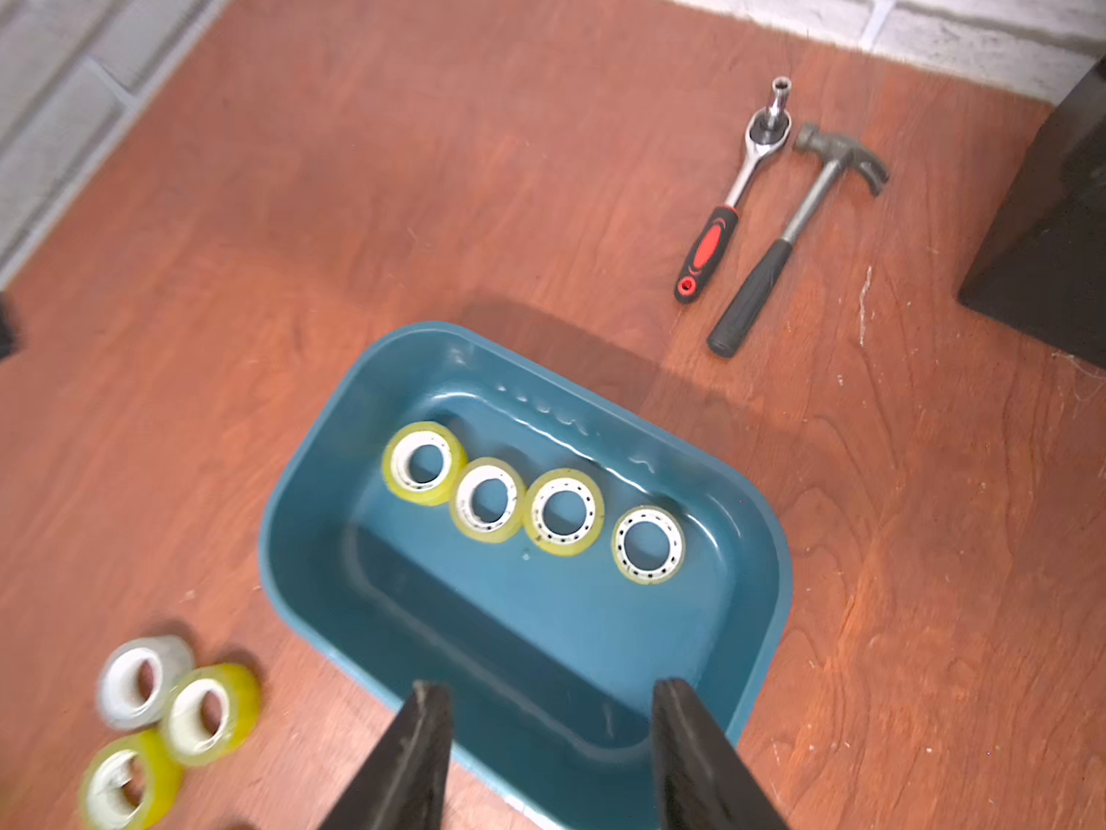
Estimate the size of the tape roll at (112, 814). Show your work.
Physical size ≈ 5.0 cm
Opposite edges: (102, 749), (152, 825)
Apparent size = √((152 - 102)² + (825 - 749)²) = 91 px
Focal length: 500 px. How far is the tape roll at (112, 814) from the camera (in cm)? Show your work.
Distance from the camera = focal length · physical size / apparent size = 500 · 5.0 / 91 = 27.5 cm
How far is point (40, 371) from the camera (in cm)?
37.8
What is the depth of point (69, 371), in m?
0.38
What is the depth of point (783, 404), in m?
0.31
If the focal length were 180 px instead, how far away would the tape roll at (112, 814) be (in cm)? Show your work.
Distance from the camera = focal length · physical size / apparent size = 180 · 5.0 / 91 = 9.9 cm
